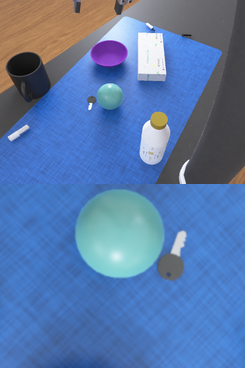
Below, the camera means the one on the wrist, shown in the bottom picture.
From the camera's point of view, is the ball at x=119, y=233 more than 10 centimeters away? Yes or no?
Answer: yes
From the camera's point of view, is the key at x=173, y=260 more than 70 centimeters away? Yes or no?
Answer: no
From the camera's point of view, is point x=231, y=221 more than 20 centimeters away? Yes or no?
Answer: yes
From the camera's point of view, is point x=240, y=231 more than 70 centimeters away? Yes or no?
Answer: no
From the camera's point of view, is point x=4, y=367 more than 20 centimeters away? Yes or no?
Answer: yes
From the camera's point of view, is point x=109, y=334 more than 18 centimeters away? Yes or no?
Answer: yes
